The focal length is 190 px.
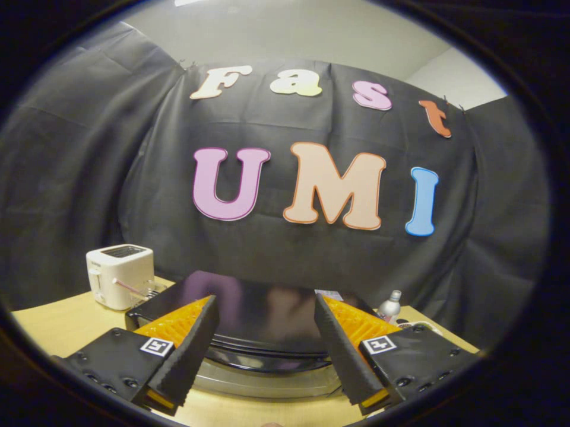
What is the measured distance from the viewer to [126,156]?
2.017 ft

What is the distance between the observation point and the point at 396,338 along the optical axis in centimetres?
6.2

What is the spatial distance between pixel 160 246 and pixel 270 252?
0.46 meters

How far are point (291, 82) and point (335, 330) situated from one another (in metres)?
1.02

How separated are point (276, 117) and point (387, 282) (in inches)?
33.70

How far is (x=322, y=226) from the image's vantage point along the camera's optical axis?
0.65 meters

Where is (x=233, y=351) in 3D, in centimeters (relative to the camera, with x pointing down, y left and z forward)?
(16.3, 5.0, 14.5)

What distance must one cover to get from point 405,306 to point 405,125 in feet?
3.01

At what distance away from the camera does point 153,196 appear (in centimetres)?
66.7

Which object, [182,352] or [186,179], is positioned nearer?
[182,352]

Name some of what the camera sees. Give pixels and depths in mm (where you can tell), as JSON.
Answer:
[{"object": "black toaster oven", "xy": [255, 322], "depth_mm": 209}, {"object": "small bottle", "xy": [390, 306], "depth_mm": 379}, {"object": "pale wooden table", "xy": [64, 330]}, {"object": "white toaster", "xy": [119, 276], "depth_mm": 298}]

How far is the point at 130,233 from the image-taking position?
0.66m

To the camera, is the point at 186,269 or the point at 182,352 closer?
the point at 182,352

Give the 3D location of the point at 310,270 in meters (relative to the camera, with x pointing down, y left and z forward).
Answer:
(0.224, -0.090, 0.643)

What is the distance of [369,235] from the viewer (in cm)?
64.3

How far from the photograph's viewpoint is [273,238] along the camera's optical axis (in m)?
0.65

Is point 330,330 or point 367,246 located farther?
point 367,246

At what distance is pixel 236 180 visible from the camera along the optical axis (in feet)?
2.20
